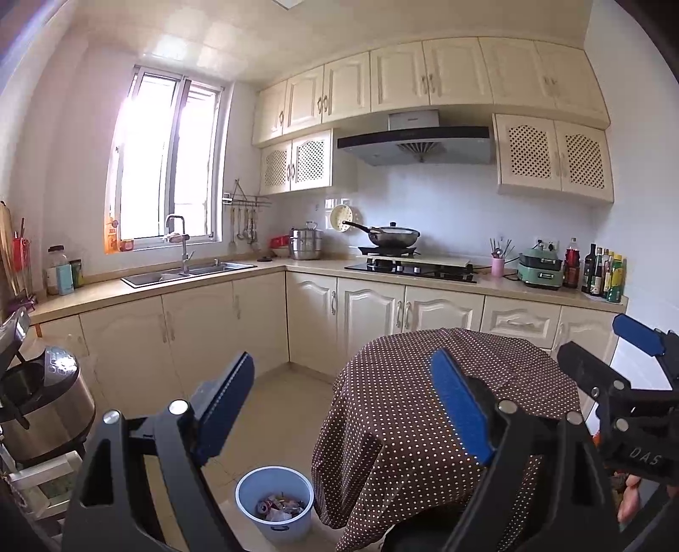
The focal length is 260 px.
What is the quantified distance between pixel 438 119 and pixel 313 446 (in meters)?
1.860

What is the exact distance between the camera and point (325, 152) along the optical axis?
169.6 centimetres

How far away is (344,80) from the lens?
138.4 cm

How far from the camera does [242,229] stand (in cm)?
199.0

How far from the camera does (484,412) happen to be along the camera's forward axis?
0.074 metres

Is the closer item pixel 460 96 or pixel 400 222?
pixel 460 96

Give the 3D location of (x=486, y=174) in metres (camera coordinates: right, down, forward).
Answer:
(0.955, -0.723, 1.432)

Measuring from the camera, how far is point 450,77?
1047 millimetres

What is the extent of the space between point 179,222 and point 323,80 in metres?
1.429

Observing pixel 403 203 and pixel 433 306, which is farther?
pixel 403 203

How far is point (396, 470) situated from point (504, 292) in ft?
3.294

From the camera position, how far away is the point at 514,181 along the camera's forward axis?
3.640 ft

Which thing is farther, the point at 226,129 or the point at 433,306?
the point at 226,129

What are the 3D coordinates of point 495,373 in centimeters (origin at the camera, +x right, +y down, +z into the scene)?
(36.1, 20.9, 51.2)

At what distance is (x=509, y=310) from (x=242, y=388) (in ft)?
4.065

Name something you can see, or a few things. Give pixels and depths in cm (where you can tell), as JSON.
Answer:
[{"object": "dotted-cloth table", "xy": [424, 382], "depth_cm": 50.6}, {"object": "blue trash bin", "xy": [274, 500], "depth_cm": 67.7}, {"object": "rice cooker", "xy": [46, 403]}]

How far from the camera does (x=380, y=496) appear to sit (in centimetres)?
32.5

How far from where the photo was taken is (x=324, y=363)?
1663 millimetres
